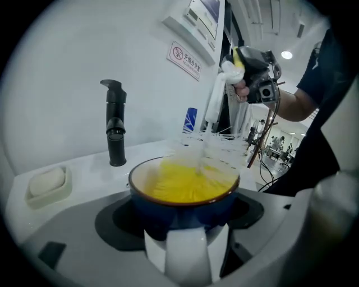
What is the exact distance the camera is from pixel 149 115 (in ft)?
1.029

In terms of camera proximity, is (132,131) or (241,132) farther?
(241,132)

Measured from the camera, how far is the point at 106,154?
8.16 inches

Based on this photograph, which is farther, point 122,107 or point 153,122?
point 153,122

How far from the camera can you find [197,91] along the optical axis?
47.6 centimetres

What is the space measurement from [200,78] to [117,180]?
0.630m

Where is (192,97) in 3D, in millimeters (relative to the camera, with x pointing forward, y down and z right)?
(461, -276, 66)

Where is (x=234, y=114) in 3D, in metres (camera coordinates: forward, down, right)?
(0.956, -0.385, 0.695)

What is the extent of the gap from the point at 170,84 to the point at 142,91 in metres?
0.141

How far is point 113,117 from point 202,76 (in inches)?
22.52

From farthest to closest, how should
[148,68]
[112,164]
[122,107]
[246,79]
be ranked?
1. [148,68]
2. [112,164]
3. [122,107]
4. [246,79]

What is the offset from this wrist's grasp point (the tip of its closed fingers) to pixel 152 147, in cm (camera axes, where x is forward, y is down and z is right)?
(20.5, -4.3, -11.8)

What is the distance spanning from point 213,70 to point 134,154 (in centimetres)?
75.5

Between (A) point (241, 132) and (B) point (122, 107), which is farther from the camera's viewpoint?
(A) point (241, 132)

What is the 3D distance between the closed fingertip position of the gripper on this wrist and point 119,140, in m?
0.176

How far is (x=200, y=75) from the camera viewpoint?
0.437m

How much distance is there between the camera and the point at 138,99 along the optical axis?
0.842 feet

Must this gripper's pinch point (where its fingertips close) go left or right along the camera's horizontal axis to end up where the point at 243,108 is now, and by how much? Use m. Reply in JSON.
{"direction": "right", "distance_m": 0.802}

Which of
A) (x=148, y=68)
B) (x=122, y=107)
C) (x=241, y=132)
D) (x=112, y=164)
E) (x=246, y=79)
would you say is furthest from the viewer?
(x=241, y=132)

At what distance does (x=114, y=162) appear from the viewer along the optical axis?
7.11 inches

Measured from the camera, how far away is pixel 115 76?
0.569 ft

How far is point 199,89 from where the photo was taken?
48.0cm

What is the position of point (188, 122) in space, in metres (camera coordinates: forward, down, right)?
(0.377, -0.102, 0.036)

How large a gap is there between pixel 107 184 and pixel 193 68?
0.605 metres

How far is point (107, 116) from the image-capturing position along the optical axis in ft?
0.463

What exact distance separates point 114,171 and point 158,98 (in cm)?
29.9
